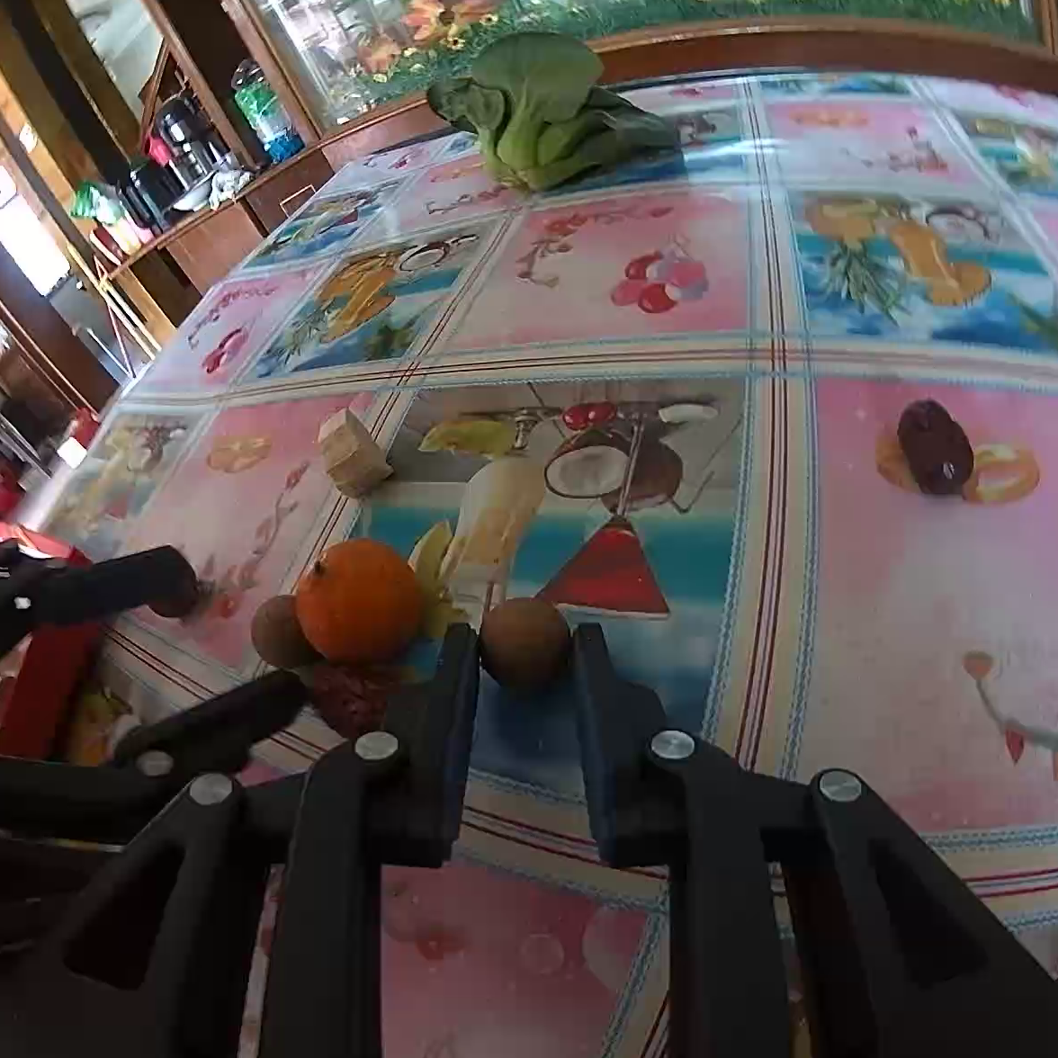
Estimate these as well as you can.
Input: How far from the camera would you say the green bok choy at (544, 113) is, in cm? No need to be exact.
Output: 26
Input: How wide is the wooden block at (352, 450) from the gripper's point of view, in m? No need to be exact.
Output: 0.02
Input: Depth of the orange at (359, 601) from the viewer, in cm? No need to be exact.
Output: 13
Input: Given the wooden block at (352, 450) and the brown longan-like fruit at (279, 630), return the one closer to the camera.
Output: brown longan-like fruit
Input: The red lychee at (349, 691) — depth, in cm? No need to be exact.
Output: 13
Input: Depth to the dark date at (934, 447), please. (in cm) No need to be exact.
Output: 11
